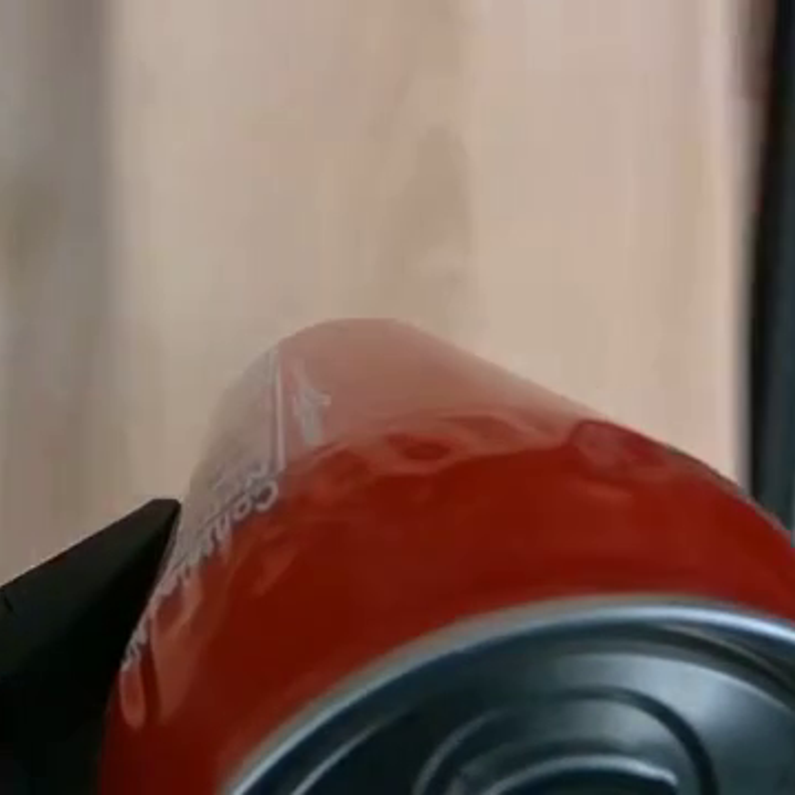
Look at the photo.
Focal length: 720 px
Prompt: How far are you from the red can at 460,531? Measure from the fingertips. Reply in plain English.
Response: The gap between the jaw tips and the red can at 460,531 is about 5.6 cm.

